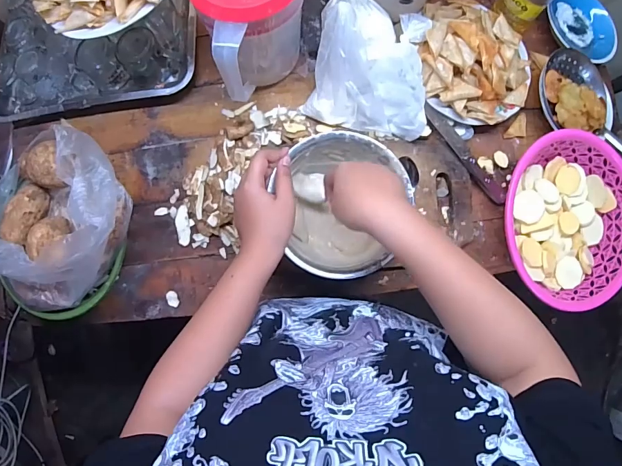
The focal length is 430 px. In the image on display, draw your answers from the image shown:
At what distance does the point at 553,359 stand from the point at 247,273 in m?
0.318

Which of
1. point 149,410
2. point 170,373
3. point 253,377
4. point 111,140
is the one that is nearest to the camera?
point 253,377

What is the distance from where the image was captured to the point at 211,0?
0.382 meters

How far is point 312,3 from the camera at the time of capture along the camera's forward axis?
1.860 feet

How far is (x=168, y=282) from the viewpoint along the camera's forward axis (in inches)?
23.61

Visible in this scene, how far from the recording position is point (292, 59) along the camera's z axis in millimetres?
582

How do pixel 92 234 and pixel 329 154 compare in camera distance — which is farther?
pixel 329 154

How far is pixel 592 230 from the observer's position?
0.600 meters

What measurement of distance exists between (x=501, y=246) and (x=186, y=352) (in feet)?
1.579

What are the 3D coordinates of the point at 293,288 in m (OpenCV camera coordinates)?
(-0.027, 0.083, 0.635)

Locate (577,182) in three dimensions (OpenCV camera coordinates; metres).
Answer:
(0.430, -0.078, 0.588)

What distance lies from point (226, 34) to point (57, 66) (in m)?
0.370

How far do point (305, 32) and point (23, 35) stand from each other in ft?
1.566

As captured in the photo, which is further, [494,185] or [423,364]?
[494,185]

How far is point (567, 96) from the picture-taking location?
0.546 m

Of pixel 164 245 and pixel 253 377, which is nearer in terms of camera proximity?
pixel 253 377

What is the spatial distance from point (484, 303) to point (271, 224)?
239 mm

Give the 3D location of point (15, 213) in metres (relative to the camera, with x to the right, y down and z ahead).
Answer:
(-0.416, -0.022, 0.492)

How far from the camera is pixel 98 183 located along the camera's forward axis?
46.5 centimetres

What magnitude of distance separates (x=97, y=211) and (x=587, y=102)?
0.707 metres

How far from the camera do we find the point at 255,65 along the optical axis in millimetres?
559

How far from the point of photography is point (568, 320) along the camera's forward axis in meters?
1.472

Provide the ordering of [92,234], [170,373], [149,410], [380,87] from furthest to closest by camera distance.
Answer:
1. [380,87]
2. [92,234]
3. [170,373]
4. [149,410]
